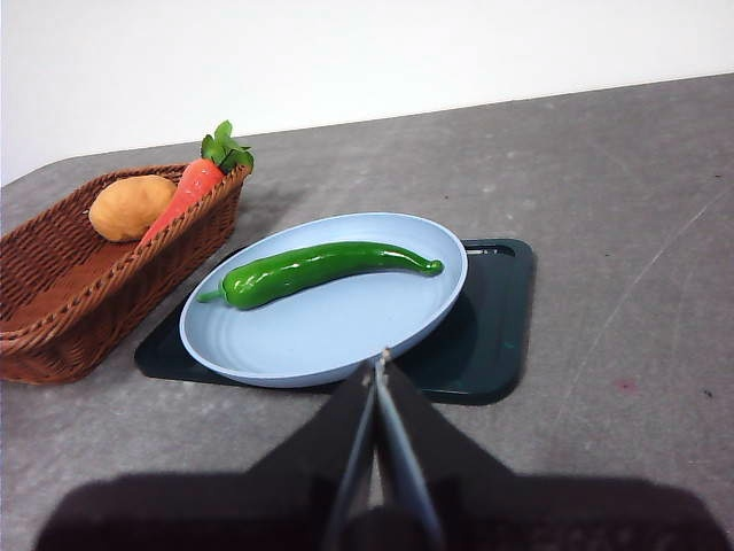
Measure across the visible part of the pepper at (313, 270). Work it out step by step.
Real size ≈ 14.7 cm
Edge pixels: (216, 288), (414, 253)
Apparent size = sqrt((414 - 216)^2 + (288 - 253)^2) = 201 px
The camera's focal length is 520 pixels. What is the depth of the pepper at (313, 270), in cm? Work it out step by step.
Depth = focal length * real size / apparent size = 520 * 14.7 / 201 = 38.0 cm
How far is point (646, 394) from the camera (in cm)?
26.0
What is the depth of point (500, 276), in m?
0.365
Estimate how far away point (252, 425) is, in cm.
29.8
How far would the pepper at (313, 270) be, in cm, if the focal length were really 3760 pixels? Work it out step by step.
Depth = focal length * real size / apparent size = 3760 * 14.7 / 201 = 275.0 cm
